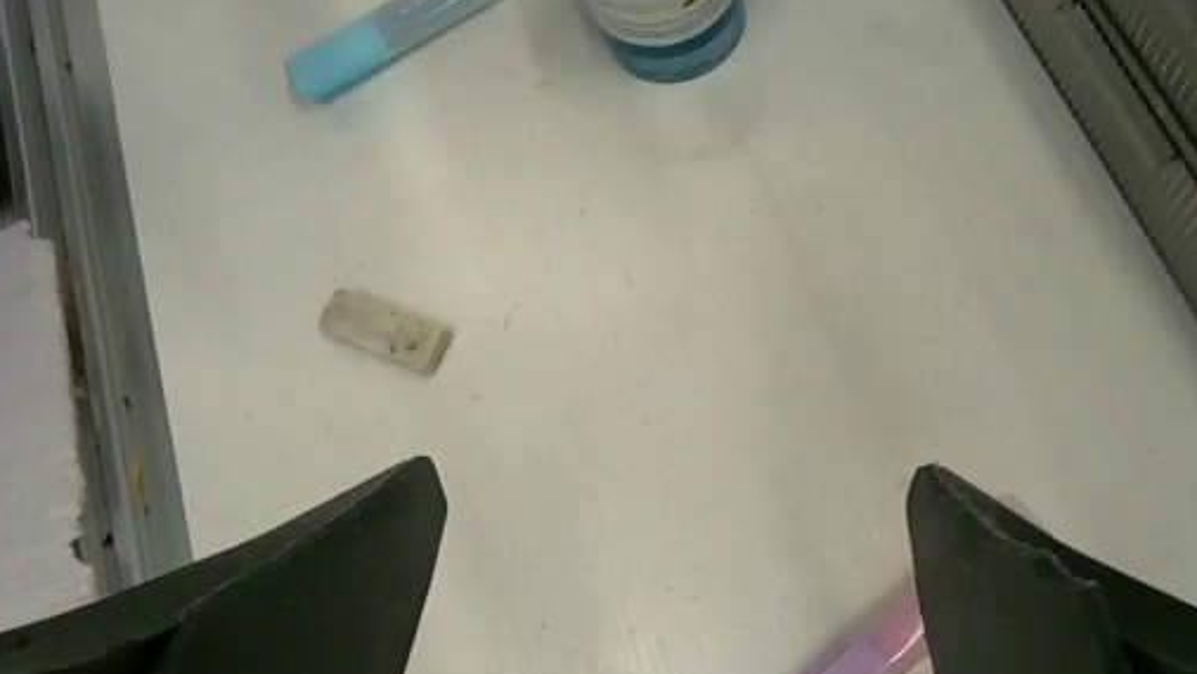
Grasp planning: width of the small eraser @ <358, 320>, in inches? 0.9 in
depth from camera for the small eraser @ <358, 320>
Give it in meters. 0.385 m
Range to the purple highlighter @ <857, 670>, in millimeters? 314 mm
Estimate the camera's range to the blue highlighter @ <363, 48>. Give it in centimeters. 41.6 cm
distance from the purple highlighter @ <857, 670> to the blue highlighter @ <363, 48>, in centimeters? 33.9 cm
